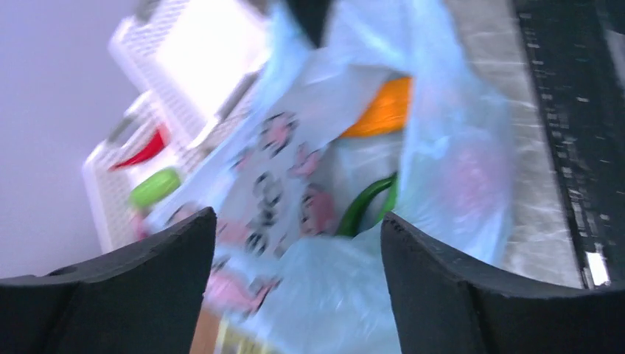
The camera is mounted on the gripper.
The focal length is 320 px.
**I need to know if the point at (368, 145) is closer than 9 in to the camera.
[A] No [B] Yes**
A

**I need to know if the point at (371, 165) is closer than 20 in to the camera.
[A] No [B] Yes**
B

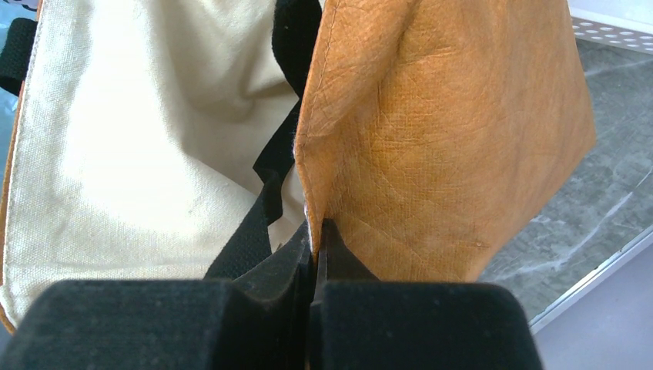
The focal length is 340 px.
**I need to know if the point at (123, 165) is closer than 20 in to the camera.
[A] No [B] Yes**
B

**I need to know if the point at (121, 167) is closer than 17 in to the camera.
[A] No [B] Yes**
B

